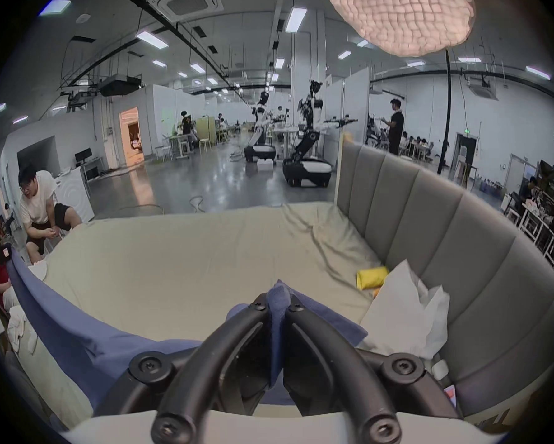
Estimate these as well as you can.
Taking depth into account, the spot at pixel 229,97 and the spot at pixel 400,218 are 7.0 m apart.
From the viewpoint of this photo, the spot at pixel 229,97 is 5.3 m away.
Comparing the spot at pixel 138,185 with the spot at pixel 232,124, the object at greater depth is the spot at pixel 232,124.
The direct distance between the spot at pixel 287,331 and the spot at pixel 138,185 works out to 4.1 m.
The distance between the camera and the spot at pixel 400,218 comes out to 0.5 m.
